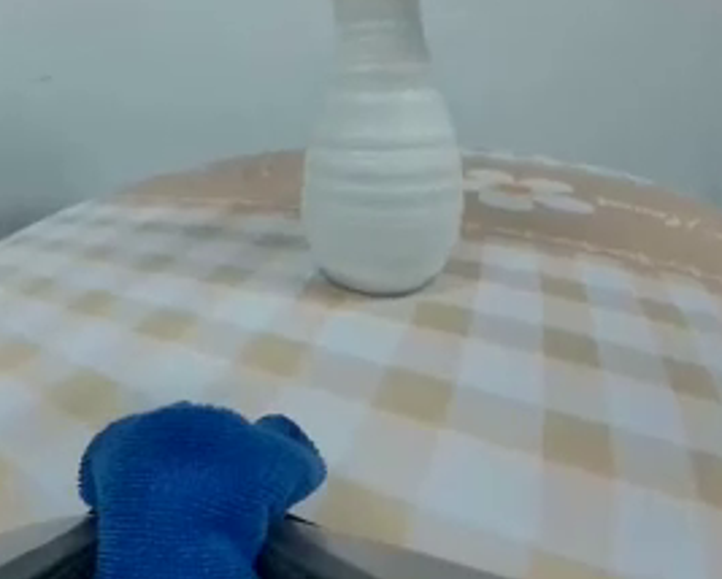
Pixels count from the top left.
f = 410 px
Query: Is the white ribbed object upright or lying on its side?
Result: Upright
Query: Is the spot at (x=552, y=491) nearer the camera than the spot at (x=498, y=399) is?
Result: yes
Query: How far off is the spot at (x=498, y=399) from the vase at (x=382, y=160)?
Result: The spot at (x=498, y=399) lies at a distance from the vase at (x=382, y=160) of about 13.1 cm.
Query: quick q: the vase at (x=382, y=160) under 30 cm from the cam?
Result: yes
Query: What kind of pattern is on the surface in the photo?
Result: A checked pattern with some flowers
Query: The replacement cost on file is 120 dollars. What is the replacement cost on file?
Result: The replacement cost on file is 120 dollars.
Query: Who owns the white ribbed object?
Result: The photo can't show that
